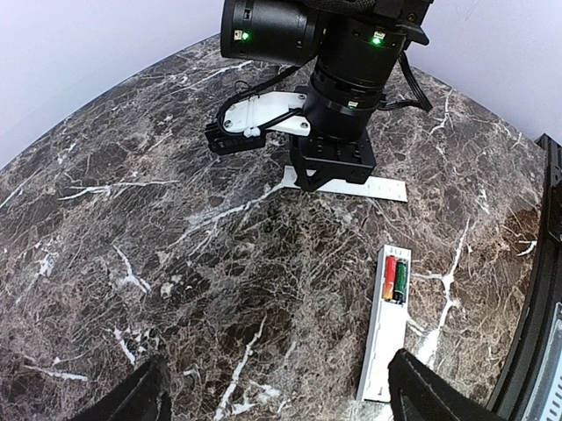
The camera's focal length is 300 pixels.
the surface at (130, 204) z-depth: 32.3 centimetres
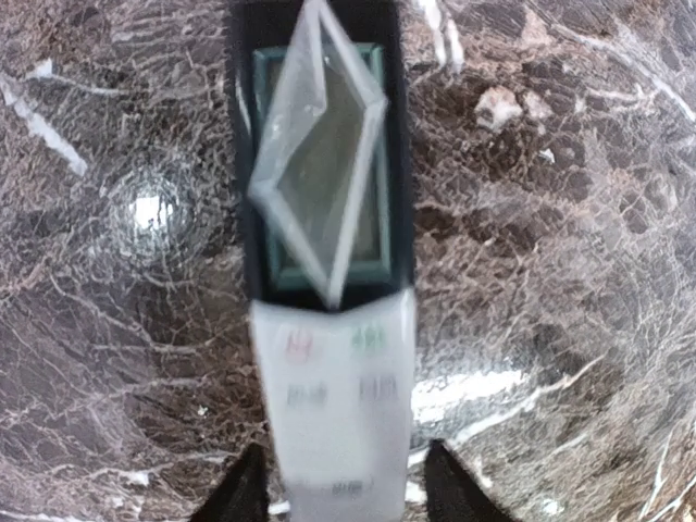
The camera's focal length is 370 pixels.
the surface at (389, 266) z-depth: 9.9 centimetres
